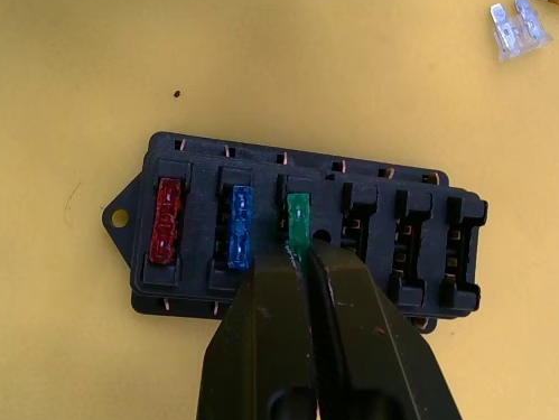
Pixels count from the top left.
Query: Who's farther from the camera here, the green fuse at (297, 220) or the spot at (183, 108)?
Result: The spot at (183, 108)
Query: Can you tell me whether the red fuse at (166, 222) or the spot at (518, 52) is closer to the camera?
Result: The red fuse at (166, 222)
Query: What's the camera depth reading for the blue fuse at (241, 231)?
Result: Around 4.2 inches
